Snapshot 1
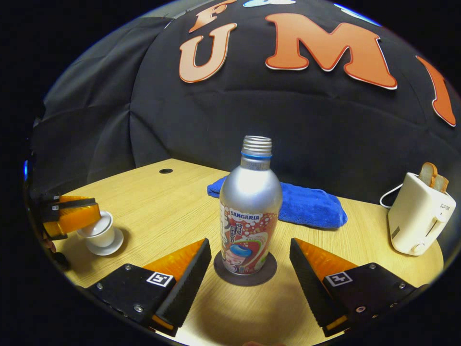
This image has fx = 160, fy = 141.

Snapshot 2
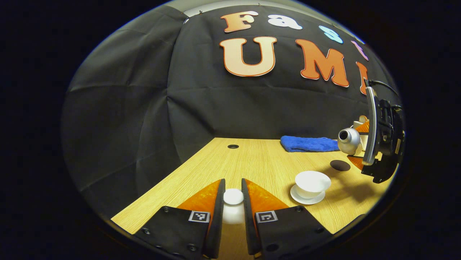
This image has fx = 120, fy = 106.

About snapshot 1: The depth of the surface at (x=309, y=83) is 27.3 centimeters.
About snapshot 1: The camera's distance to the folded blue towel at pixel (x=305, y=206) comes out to 25.8 centimeters.
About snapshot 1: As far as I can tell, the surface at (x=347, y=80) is 21.6 centimeters from the camera.
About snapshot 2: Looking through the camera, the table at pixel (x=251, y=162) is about 40.3 centimeters away.
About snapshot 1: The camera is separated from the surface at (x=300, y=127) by 34.0 centimeters.
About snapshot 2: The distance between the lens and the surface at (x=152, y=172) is 45.3 centimeters.
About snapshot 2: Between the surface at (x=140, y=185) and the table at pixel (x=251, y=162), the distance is 52.8 centimeters.
